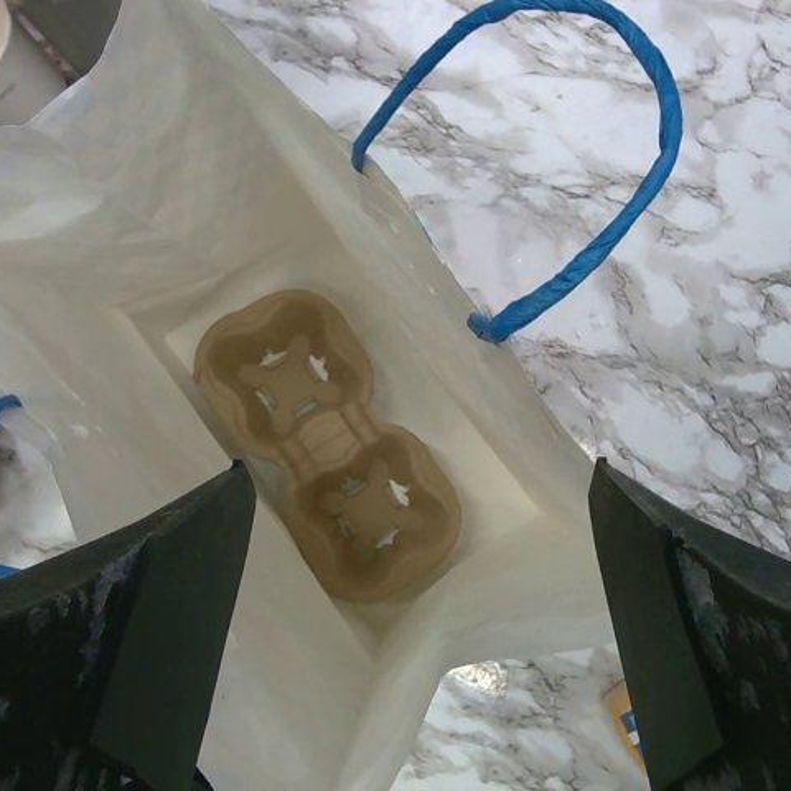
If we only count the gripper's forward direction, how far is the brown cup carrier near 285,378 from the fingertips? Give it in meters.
0.235 m

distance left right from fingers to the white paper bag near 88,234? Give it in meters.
0.153 m left

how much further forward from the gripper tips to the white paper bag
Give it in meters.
0.161 m

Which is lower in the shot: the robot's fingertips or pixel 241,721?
pixel 241,721

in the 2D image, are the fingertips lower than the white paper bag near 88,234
yes

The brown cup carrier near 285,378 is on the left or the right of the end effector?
left

